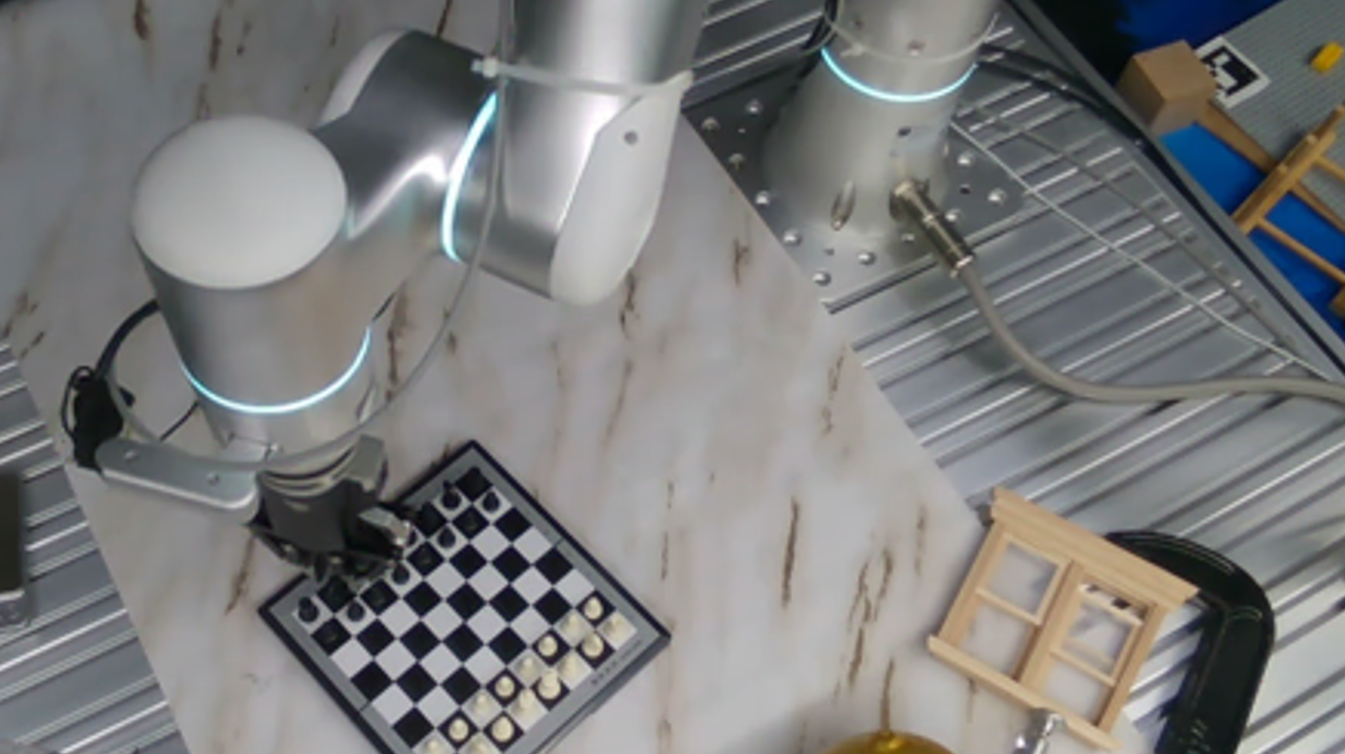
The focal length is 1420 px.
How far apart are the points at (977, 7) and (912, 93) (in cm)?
8.7
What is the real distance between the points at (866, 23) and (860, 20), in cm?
0.6
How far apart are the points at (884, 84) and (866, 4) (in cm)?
7.1
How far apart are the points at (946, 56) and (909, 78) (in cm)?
3.0
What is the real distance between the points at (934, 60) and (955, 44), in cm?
1.8
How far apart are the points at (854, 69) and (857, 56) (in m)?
0.01
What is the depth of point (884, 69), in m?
1.06
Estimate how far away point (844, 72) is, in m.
1.08
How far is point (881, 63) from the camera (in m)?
1.05
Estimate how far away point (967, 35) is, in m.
1.03
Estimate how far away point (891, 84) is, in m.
1.07
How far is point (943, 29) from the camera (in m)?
1.01
